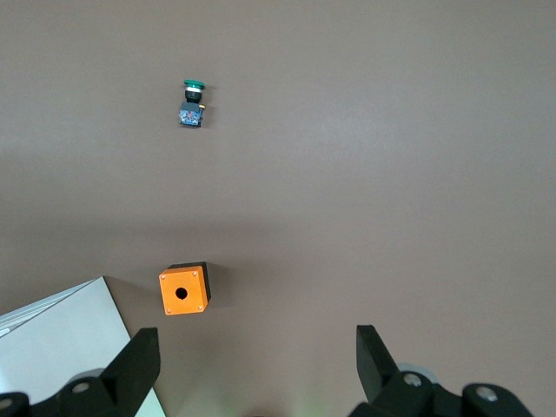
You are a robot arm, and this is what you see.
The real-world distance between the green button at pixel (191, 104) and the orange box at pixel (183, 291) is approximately 34.1 cm.
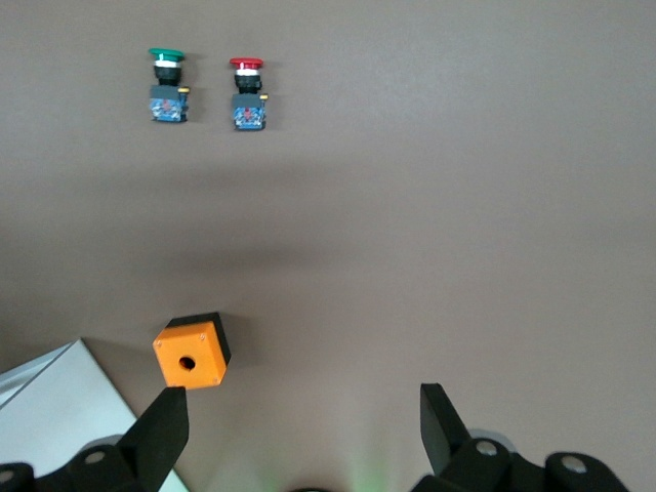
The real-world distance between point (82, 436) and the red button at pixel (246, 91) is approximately 48.5 cm.
